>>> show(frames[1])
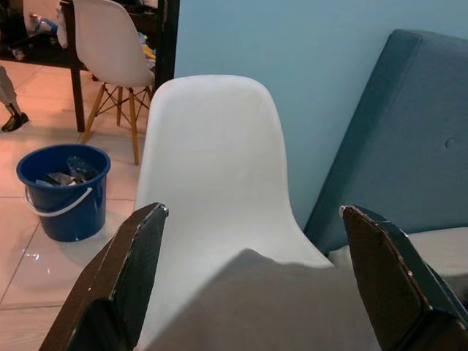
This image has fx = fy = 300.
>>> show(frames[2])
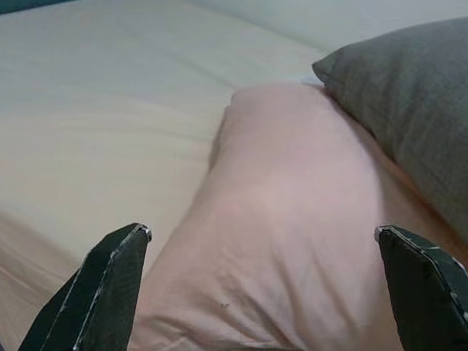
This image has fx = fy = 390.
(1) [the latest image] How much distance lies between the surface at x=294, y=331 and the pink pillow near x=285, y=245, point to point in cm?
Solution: 5.9 cm
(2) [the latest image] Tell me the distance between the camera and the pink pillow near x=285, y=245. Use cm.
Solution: 27.2 cm
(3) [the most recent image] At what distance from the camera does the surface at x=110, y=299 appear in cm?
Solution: 8.0 cm
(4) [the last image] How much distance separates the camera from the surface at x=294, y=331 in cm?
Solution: 26.7 cm
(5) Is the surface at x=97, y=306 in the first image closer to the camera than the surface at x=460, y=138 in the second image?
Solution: Yep
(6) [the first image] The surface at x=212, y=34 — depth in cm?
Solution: 52.5 cm
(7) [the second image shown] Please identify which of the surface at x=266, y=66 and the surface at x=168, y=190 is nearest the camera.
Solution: The surface at x=168, y=190
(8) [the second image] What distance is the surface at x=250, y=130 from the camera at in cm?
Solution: 39.1 cm
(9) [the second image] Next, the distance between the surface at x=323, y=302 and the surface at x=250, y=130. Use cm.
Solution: 18.9 cm
